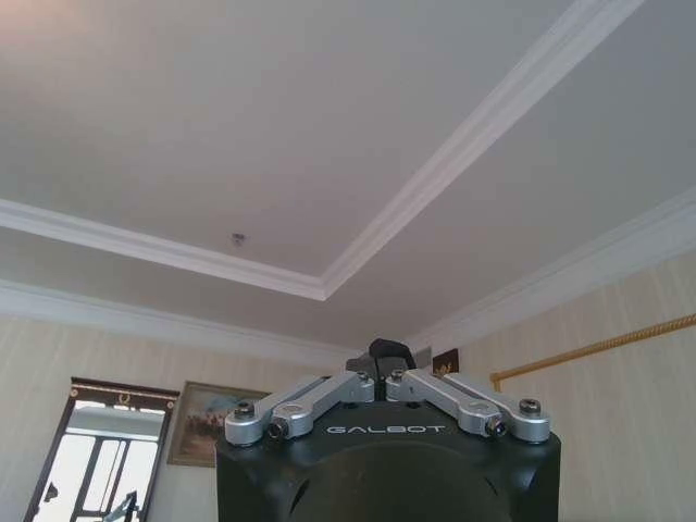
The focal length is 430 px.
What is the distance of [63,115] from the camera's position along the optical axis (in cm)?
180.4

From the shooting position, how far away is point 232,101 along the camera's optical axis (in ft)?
5.59

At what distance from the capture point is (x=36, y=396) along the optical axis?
9.564ft

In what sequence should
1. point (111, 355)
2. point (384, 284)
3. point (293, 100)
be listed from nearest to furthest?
1. point (293, 100)
2. point (384, 284)
3. point (111, 355)

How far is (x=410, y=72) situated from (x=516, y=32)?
0.37m

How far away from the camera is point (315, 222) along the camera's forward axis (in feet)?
7.97

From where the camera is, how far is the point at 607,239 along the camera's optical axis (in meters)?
2.17

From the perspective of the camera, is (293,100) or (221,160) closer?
(293,100)

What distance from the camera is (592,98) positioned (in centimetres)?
146.1

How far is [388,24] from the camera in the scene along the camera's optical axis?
140.6cm

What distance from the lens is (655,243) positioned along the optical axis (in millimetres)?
1968

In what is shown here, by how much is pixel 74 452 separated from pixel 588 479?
309.4 cm

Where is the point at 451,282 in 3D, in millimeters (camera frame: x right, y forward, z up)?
(656, 2721, -104)

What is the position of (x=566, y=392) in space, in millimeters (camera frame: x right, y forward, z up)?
(1132, 2212, -658)

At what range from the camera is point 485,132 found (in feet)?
5.53

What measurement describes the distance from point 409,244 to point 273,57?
119.7 cm

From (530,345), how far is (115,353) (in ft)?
9.62

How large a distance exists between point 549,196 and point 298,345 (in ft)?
8.51

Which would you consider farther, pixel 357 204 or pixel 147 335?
pixel 147 335

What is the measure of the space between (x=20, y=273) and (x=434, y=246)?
2.80 meters

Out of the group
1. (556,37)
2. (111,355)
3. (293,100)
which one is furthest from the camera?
(111,355)

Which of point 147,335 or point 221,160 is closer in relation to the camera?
point 221,160

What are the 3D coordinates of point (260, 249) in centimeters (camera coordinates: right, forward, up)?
(-56.2, 273.2, 10.4)
